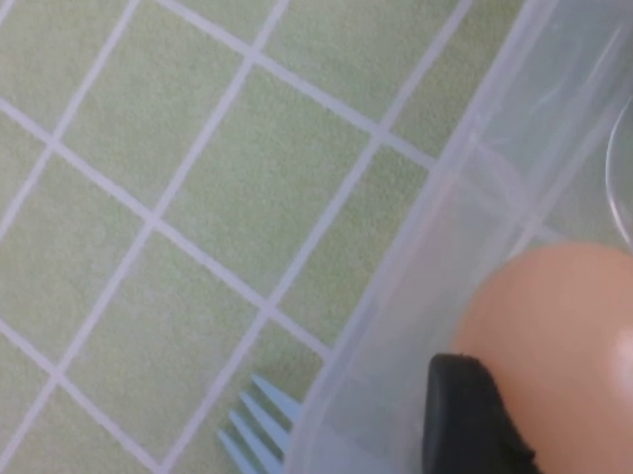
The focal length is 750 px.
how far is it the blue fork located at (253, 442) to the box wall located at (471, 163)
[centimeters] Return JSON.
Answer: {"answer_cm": 7.9}
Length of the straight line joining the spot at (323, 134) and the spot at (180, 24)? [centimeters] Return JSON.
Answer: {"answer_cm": 5.0}
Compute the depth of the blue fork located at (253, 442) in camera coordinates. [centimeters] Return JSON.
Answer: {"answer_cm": 17.1}
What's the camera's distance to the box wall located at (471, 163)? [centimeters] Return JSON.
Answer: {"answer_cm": 15.9}
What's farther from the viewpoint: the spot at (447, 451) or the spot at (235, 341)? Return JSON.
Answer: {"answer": "spot at (235, 341)"}
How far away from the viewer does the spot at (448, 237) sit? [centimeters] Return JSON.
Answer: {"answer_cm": 16.1}
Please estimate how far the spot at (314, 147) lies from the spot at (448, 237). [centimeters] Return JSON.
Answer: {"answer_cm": 3.7}
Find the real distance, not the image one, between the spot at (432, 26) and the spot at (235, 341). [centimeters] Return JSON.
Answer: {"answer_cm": 8.3}
